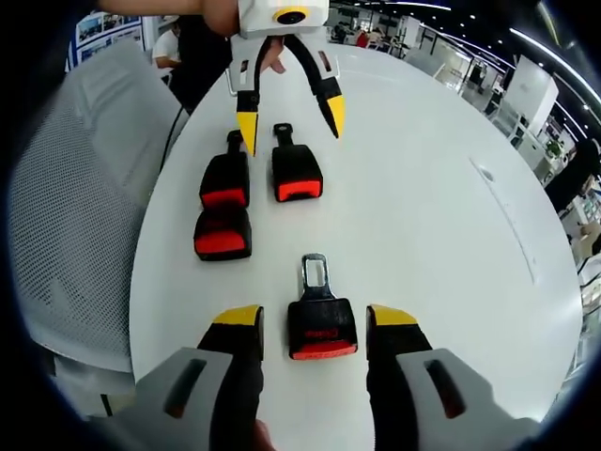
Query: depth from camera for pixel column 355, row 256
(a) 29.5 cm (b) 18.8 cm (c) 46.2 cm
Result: b
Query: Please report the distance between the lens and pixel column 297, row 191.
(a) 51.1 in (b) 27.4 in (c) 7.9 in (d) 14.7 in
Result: c
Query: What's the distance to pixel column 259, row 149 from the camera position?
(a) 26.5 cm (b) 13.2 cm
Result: a
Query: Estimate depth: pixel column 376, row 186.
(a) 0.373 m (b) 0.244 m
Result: b
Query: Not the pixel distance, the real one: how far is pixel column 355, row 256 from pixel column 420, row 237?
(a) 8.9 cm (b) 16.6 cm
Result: a
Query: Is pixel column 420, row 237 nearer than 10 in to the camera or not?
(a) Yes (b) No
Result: a
